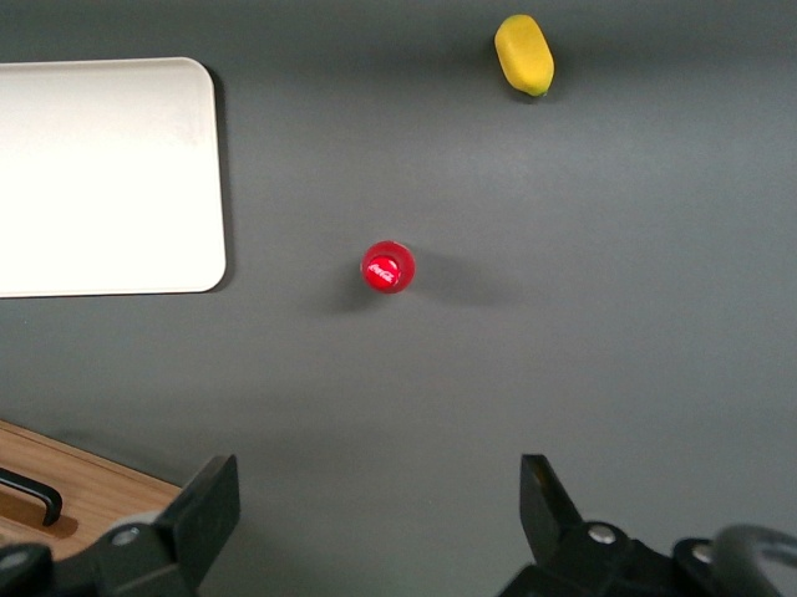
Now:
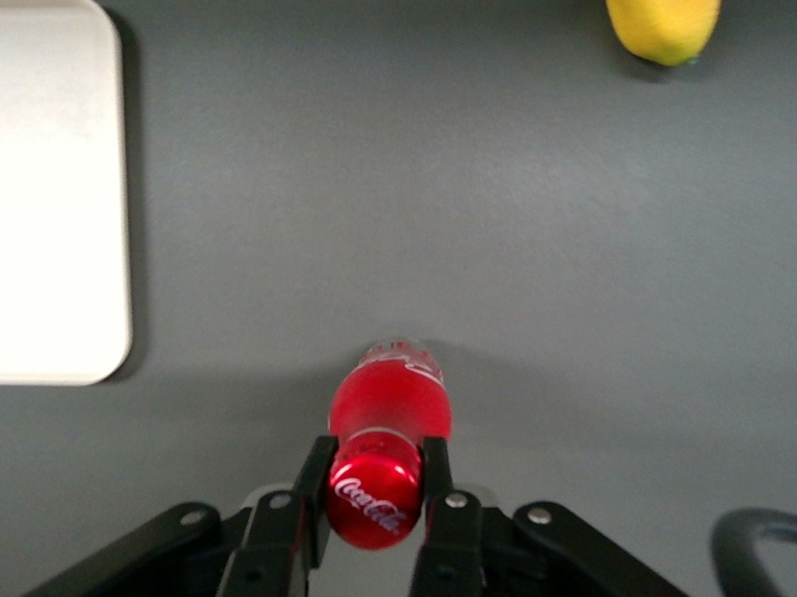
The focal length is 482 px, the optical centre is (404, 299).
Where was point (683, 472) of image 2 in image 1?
[552, 330]
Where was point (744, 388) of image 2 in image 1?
[585, 280]
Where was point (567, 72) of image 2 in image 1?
[479, 98]
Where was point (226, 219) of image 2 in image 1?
[281, 190]
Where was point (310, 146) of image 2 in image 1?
[330, 145]
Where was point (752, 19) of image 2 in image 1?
[583, 66]
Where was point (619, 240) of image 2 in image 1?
[511, 196]
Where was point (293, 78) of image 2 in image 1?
[318, 105]
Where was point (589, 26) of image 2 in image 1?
[491, 71]
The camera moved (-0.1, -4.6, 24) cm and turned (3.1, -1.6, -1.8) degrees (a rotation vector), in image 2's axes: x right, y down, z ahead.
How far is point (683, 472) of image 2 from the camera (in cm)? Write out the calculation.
Same point in image 1: (552, 330)
Lens distortion: small
Without the rotation = (552, 330) rotated by (-3.1, 1.6, 1.8) degrees = (566, 362)
Parallax in x = 566 - 683 = -117 px
Pixels from centre = 566 - 404 = 162 px
Depth = (focal length · move right - pixels from centre · move ahead) / parallax = (482 · (-0.1) - 162 · 24) / (-117) = (-48.2 - 3888) / (-117) = -3936.2 / (-117) = 33.6 cm
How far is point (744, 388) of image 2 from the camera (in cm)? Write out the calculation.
Same point in image 1: (585, 280)
Lens distortion: small
Without the rotation = (585, 280) rotated by (-3.1, 1.6, 1.8) degrees = (601, 312)
Parallax in x = 601 - 744 = -143 px
Pixels from centre = 601 - 404 = 197 px
Depth = (focal length · move right - pixels from centre · move ahead) / parallax = (482 · (-0.1) - 197 · 24) / (-143) = (-48.2 - 4728) / (-143) = -4776.2 / (-143) = 33.4 cm
